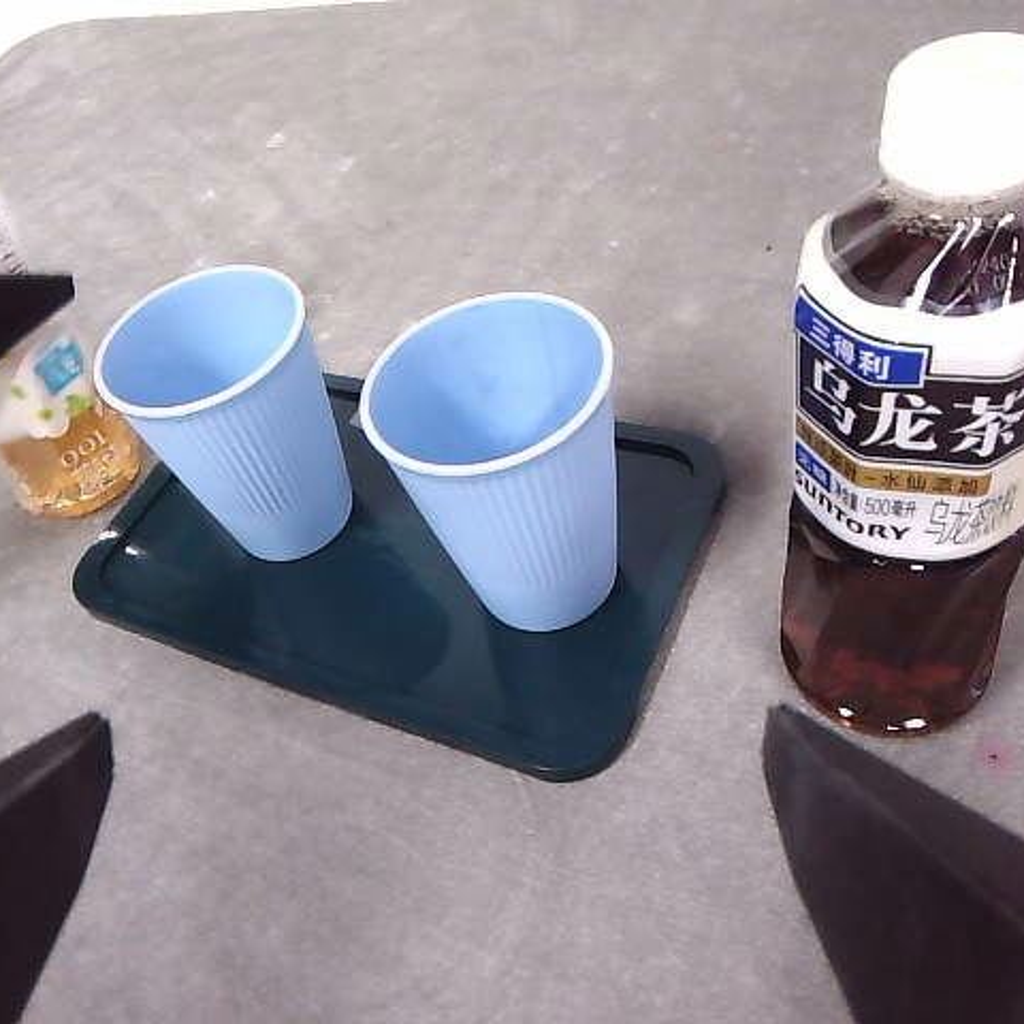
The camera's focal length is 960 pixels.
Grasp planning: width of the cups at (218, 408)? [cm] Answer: 7 centimeters
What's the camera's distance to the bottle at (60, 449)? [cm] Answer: 44 centimeters
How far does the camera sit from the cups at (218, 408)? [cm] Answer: 34 centimeters
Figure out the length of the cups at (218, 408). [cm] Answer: 12 centimeters
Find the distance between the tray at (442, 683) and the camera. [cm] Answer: 36 centimeters
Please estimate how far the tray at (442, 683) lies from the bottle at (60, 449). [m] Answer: 0.22 meters
